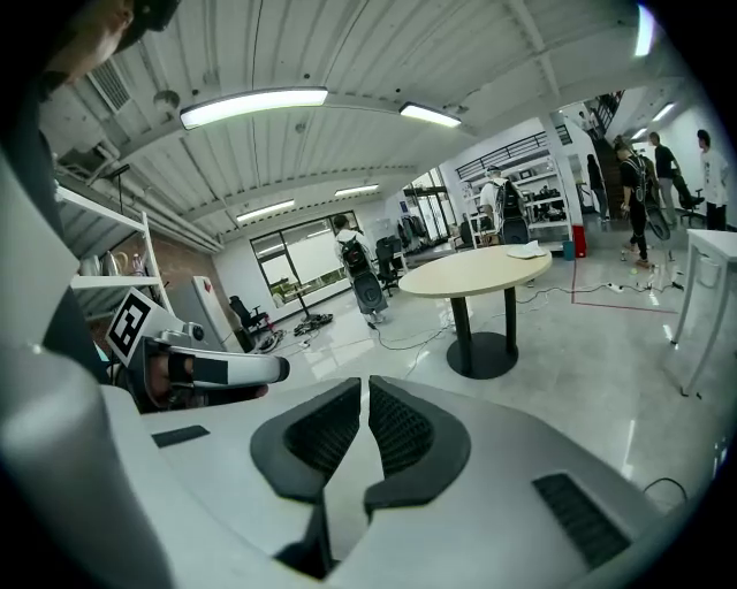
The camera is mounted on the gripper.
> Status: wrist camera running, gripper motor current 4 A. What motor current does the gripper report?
4 A
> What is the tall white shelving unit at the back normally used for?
Storing things
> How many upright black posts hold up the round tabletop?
There are two black posts holding it up.
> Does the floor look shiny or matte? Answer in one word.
Shiny
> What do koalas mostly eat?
Eucalyptus leaves
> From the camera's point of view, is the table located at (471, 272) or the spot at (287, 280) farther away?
the spot at (287, 280)
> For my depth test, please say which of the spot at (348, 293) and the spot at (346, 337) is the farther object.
the spot at (348, 293)
